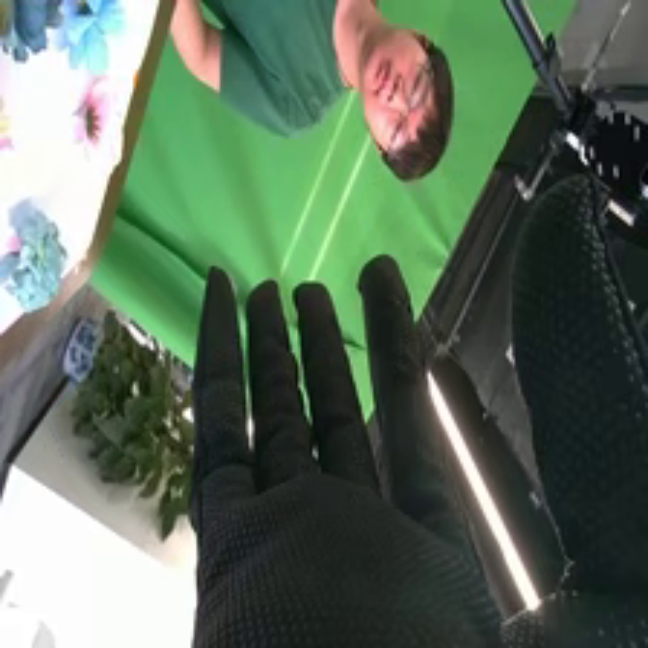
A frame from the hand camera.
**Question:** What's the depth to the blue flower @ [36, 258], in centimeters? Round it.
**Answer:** 24

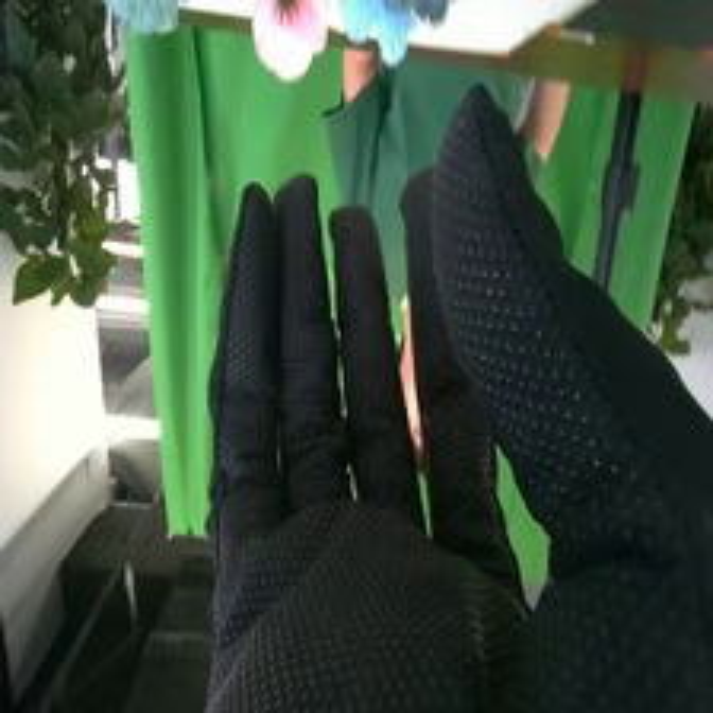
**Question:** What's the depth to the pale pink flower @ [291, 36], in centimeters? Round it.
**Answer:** 22

